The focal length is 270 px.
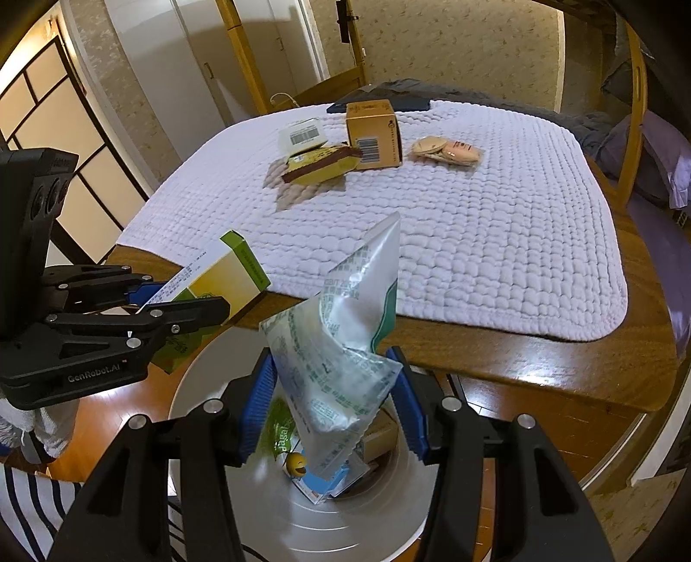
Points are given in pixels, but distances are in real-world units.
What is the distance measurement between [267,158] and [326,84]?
164.4 cm

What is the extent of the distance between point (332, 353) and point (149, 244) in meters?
0.305

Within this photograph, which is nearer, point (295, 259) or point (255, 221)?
point (295, 259)

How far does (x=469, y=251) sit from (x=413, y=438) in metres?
0.139

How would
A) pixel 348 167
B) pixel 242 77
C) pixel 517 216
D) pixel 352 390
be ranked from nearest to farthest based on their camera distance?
1. pixel 352 390
2. pixel 517 216
3. pixel 348 167
4. pixel 242 77

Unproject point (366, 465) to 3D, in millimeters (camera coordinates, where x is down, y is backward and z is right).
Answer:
(245, -315, 48)

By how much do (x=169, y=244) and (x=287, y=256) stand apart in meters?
0.162

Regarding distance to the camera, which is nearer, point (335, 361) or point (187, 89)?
point (335, 361)

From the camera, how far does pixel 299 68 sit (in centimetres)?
168.5

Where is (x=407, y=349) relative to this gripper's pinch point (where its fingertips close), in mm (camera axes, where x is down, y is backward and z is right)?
(-3, -15, 41)

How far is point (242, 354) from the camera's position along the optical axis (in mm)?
285

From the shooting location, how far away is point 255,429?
0.078 m

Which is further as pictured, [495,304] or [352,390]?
[495,304]

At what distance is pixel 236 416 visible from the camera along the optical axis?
0.073 metres

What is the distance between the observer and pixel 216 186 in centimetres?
30.4

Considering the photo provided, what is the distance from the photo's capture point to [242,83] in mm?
1325

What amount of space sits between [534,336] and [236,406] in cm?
16.3

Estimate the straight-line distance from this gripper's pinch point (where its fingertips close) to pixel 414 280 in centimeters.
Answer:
7.5

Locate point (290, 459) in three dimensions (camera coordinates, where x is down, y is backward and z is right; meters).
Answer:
(0.262, -0.352, -0.065)

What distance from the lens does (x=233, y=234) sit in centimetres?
15.6

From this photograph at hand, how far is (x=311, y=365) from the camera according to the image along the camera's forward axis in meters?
0.090

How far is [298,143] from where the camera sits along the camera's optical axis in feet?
0.728

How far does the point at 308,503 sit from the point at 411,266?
35.6cm

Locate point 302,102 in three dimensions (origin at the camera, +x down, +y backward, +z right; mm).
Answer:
(-1145, -1312, -177)

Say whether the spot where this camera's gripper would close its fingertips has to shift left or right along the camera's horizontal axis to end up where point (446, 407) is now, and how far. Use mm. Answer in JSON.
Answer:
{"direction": "right", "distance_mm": 34}

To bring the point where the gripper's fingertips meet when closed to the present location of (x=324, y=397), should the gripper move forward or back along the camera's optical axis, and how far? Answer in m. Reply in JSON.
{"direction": "back", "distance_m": 0.043}

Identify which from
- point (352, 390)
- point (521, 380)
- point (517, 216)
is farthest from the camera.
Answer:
point (517, 216)
